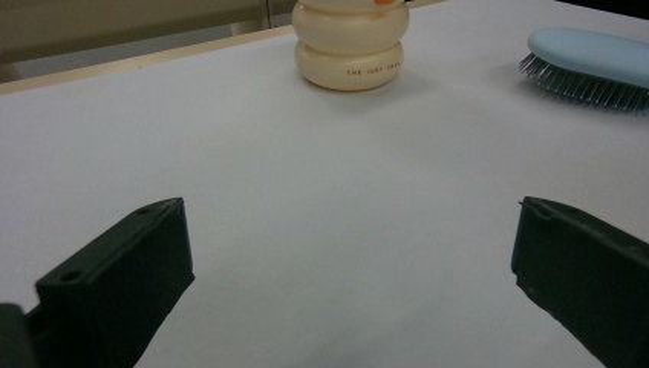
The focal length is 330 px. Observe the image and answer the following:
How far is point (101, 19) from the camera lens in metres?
1.370

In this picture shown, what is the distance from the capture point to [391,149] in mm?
239

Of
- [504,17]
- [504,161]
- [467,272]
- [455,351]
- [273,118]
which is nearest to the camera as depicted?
[455,351]

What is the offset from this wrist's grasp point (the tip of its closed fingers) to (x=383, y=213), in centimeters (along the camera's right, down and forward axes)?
(2.5, 1.0, 8.0)

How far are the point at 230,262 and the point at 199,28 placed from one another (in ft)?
5.715

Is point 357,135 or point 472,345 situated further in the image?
point 357,135

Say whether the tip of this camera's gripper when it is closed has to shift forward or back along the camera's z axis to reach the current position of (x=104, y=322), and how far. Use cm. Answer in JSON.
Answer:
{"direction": "back", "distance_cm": 5.2}

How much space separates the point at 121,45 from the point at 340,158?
5.401ft

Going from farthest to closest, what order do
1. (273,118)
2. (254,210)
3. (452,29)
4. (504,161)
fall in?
(452,29) → (273,118) → (504,161) → (254,210)

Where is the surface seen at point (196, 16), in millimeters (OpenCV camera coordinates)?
(-608, -800, 1571)

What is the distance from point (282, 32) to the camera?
1.570ft

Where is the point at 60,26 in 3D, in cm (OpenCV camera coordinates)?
(-104.5, -62.4, 130.6)

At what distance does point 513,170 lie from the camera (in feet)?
0.727

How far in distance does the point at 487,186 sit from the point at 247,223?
0.150m

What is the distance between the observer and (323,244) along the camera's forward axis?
0.177m

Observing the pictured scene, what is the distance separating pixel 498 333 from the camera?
0.142 metres

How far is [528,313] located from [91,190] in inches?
9.91

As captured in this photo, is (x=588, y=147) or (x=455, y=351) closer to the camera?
(x=455, y=351)

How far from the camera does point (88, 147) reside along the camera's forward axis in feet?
0.791

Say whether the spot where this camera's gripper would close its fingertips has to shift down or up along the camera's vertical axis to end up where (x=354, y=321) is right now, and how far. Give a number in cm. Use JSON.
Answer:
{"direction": "down", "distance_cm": 5.3}

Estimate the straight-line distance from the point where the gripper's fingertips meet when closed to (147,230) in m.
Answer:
0.063

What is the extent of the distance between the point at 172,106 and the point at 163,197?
0.116m

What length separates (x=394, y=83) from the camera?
0.316 metres

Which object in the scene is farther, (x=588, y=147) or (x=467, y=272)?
(x=588, y=147)

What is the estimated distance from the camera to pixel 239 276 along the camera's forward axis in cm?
16.2

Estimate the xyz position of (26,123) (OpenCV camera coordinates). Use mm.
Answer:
(-239, -49, 265)

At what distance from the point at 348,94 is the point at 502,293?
0.207 meters
